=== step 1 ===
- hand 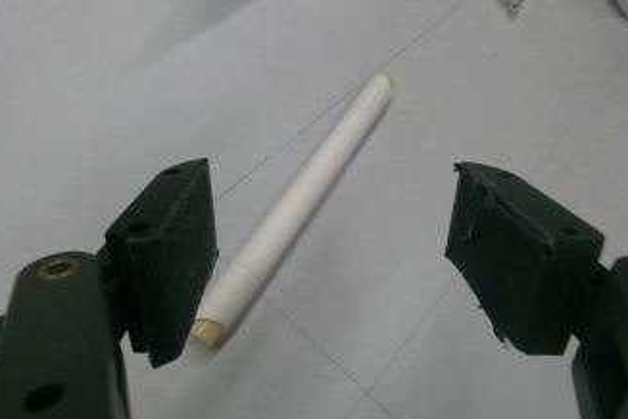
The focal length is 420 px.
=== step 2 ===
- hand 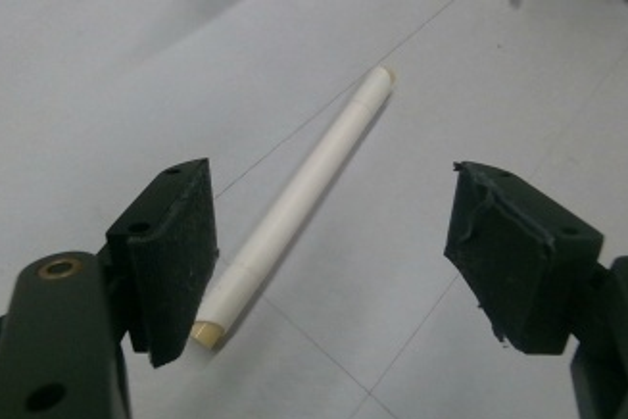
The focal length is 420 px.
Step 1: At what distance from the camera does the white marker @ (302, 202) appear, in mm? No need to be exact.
167mm
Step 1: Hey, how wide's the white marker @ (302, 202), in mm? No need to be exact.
12mm
